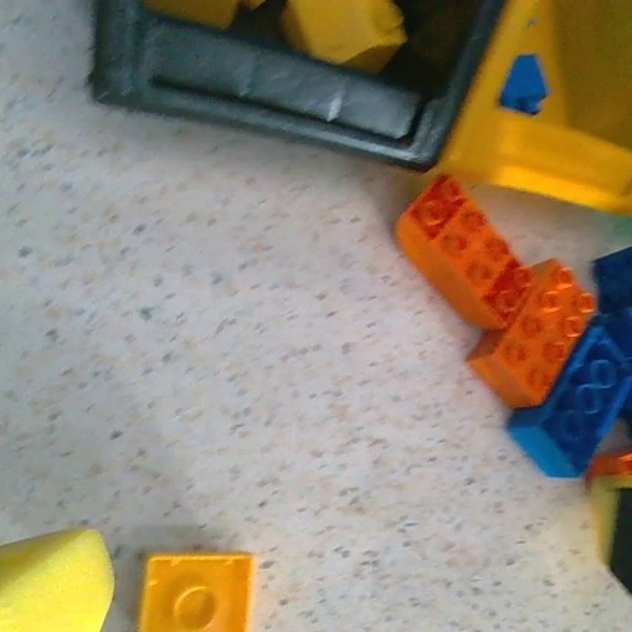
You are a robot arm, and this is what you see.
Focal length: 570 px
Input: how far in front of the tool tip is the flat yellow lego located at [194, 609], along the approach
No need to be exact.
Output: Roughly 5 centimetres ahead of the tips.
Input: In tool terms, how much left/right and up/down until the tool tip points at the flat yellow lego located at [194, 609]? No need to be exact.
Output: Jog 6 centimetres left and 7 centimetres down.
